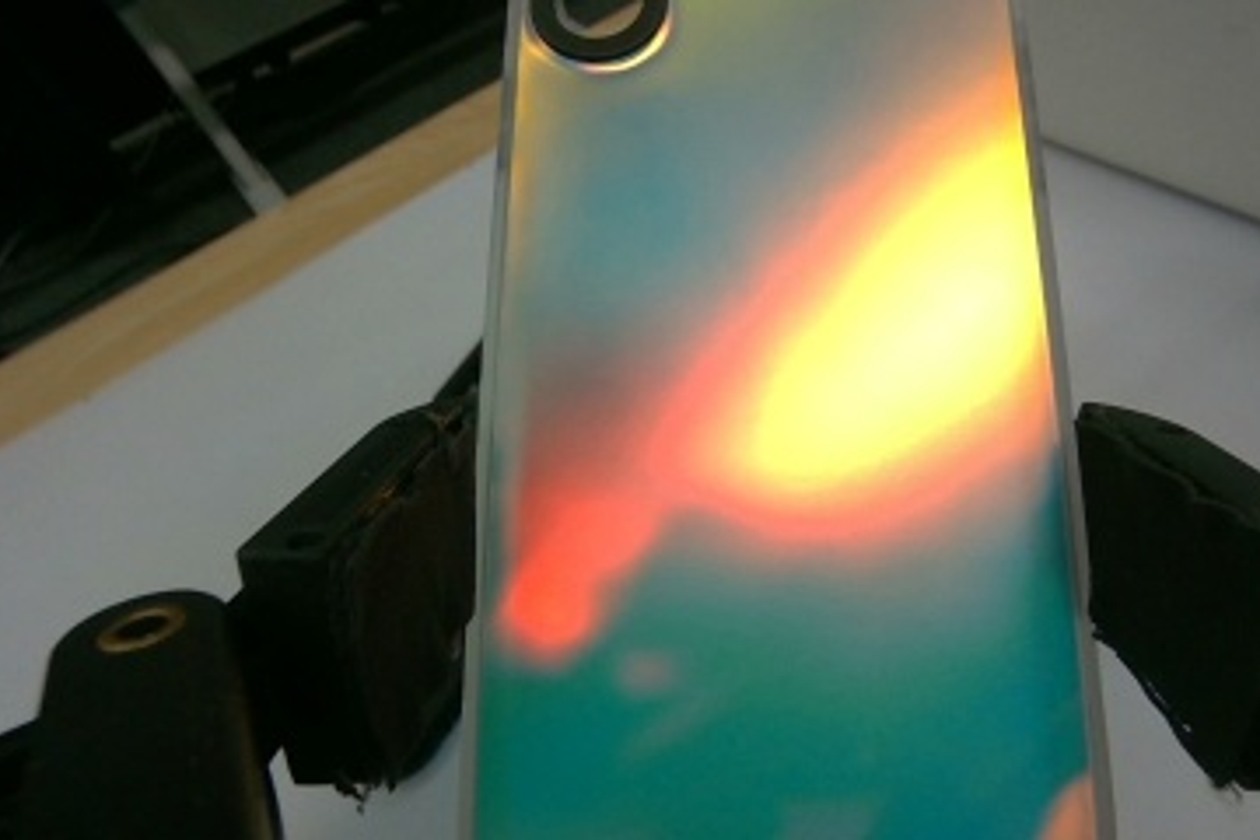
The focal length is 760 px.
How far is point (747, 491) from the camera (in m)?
0.082
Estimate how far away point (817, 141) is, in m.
0.092
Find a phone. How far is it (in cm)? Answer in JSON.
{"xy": [778, 659], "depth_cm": 7.9}
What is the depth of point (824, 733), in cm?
7.9
